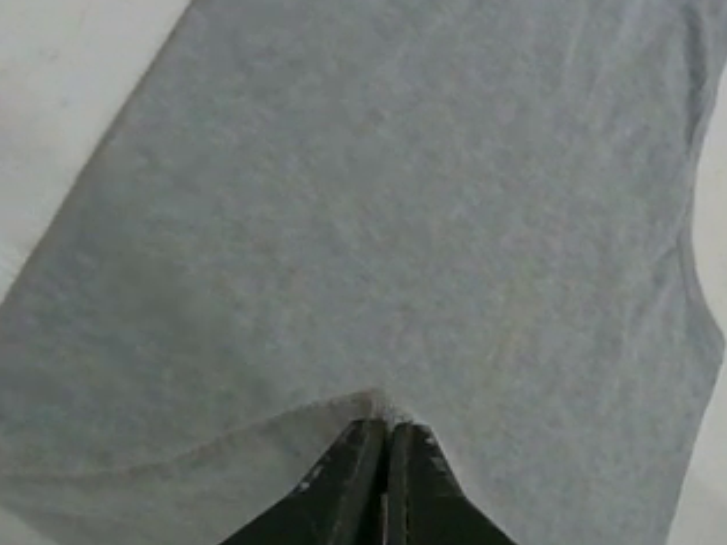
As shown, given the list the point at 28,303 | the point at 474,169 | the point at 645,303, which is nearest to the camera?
the point at 28,303

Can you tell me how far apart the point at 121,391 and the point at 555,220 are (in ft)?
0.786

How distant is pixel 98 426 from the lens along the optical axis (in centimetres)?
30.1

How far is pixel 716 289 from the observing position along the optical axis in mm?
546

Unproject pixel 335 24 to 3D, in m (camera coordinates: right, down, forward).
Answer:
(-0.011, -0.101, 0.377)

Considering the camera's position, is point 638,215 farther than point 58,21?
Yes

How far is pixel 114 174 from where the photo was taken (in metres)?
0.313

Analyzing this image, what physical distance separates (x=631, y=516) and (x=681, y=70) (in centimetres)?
26.3

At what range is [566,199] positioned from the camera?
0.459 metres

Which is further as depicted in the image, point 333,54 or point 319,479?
point 333,54

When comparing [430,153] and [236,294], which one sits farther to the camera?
[430,153]

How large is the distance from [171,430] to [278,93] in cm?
13.5

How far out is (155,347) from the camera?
12.47 inches

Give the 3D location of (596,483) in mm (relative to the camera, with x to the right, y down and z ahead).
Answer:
(123, 111, 461)

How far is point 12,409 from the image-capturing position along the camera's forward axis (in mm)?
285

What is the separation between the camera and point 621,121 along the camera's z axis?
0.494 metres

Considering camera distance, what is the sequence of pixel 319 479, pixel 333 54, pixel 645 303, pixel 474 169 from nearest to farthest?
pixel 319 479 < pixel 333 54 < pixel 474 169 < pixel 645 303

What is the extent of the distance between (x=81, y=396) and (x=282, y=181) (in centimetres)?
11.2

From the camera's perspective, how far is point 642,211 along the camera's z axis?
50.0cm

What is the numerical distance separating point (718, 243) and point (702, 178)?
0.138 feet

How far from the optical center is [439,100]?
0.410 m

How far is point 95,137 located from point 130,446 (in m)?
0.105

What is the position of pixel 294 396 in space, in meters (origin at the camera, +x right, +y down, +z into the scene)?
(-0.027, 0.048, 0.350)
